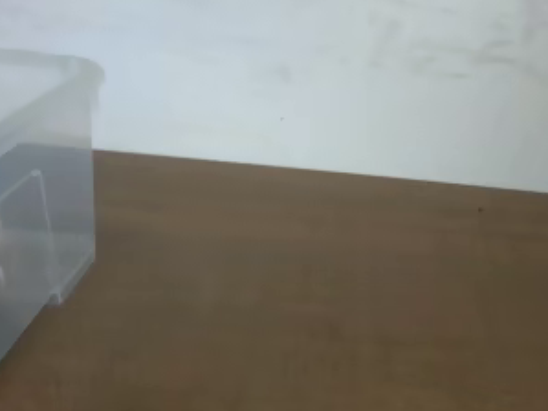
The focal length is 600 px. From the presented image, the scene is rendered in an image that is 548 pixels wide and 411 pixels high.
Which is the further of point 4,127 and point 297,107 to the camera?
point 297,107

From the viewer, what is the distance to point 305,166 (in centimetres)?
62.4

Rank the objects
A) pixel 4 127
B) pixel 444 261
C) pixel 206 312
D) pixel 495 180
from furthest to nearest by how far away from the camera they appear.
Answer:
pixel 495 180
pixel 444 261
pixel 206 312
pixel 4 127

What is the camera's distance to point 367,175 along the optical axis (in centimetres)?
61.6

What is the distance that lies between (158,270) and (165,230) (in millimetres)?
60

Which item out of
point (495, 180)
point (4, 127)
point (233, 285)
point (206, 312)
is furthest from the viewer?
point (495, 180)

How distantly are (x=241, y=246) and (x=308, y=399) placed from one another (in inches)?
6.86

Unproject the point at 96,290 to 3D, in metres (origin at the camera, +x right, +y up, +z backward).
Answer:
(-0.118, -0.059, -0.433)

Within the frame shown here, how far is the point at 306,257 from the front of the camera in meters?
0.472

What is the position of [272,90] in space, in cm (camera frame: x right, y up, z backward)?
(0.1, 11.0, -59.4)

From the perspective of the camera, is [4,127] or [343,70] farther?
[343,70]

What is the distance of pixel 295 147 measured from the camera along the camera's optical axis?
2.021 feet

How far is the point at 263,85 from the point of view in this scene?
594 mm

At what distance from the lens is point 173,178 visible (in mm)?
597

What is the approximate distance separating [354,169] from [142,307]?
0.927 feet

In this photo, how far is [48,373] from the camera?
0.361m

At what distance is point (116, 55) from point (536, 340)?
0.458 m

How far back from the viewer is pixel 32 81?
42.8 centimetres

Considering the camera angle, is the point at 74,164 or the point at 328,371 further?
the point at 74,164

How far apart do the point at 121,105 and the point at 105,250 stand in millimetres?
200

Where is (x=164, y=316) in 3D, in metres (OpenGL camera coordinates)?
(-0.069, -0.073, -0.407)

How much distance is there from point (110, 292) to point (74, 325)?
3.9cm

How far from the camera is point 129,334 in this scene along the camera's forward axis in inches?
15.35
